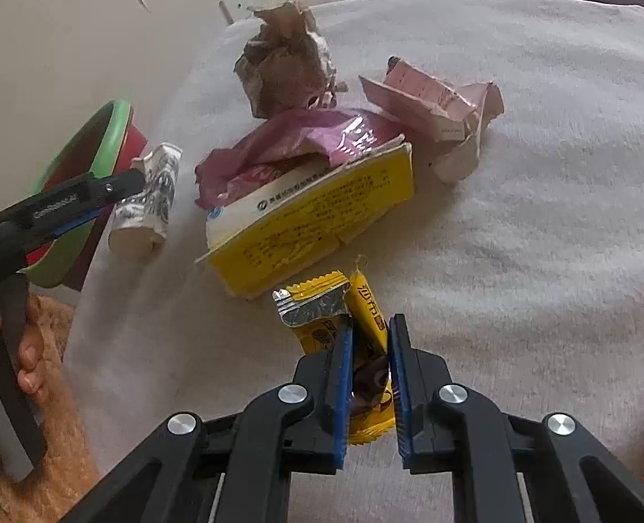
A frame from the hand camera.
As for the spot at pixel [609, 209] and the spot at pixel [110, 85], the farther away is the spot at pixel [110, 85].
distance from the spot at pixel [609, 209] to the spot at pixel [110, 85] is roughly 73.8 cm
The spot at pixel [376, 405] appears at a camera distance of 11.1 cm.
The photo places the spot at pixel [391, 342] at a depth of 10.3 cm.
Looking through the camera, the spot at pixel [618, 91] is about 16.9 cm away.
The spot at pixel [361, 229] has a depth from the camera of 19.5 cm.
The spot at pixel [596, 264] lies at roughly 14.4 cm from the camera.
